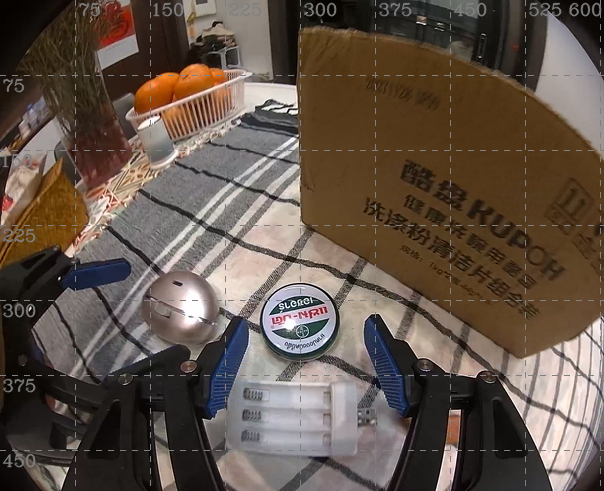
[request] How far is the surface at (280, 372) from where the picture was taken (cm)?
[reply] 13.5
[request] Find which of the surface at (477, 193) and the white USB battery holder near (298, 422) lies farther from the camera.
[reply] white USB battery holder near (298, 422)
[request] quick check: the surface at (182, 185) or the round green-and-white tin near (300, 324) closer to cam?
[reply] round green-and-white tin near (300, 324)
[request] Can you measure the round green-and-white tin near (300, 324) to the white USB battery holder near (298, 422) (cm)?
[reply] 6.1
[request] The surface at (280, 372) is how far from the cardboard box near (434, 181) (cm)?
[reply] 13.8
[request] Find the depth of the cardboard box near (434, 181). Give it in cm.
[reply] 9.2
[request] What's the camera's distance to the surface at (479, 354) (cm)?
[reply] 12.9
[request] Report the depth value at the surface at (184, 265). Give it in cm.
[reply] 17.9
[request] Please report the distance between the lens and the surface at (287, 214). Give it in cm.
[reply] 20.9
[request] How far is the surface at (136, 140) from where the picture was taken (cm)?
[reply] 36.7
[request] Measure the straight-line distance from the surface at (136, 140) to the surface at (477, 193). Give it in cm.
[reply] 58.9
